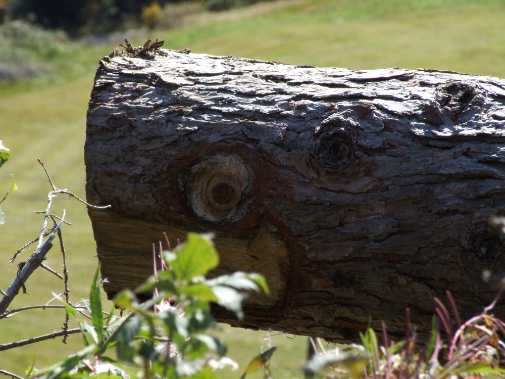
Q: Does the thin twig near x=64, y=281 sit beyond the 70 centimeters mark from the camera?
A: Yes
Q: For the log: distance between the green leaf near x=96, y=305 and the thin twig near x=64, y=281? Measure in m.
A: 0.234 meters
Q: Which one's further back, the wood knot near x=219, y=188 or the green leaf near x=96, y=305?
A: The wood knot
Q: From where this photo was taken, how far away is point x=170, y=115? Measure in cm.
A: 110.1 centimeters
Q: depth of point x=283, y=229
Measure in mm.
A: 1057 millimeters
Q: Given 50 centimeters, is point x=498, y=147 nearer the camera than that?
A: No
